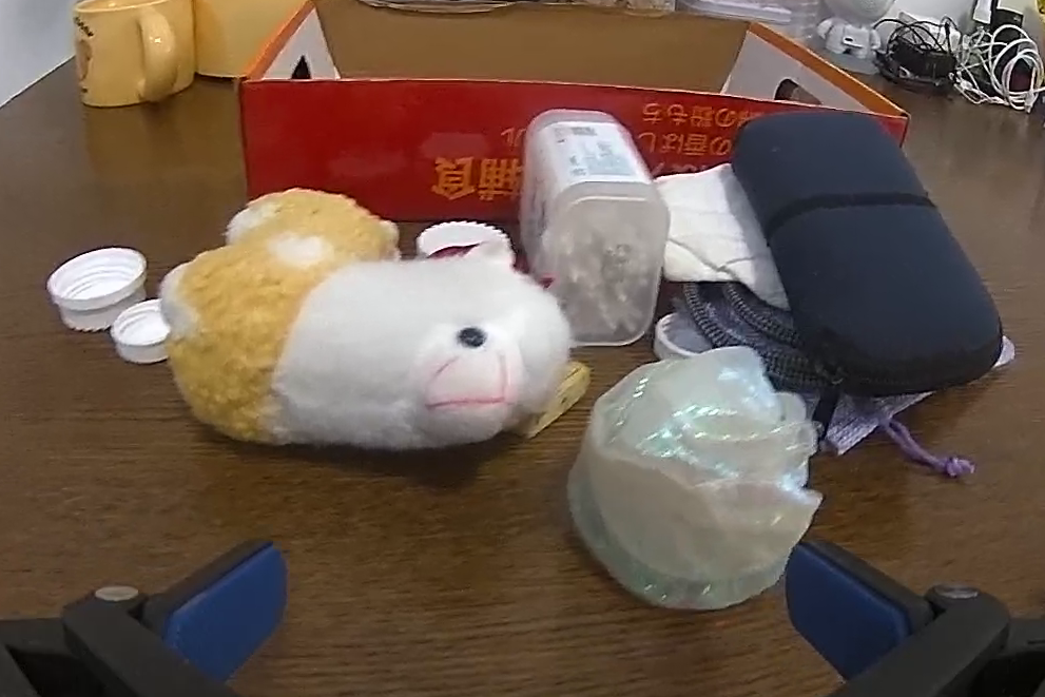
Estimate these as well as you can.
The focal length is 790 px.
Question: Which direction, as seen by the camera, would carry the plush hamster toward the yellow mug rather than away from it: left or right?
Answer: left

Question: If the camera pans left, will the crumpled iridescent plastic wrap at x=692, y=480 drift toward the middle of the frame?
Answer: no

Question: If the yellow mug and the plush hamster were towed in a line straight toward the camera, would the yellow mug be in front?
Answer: no

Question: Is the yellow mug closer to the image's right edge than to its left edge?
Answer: no

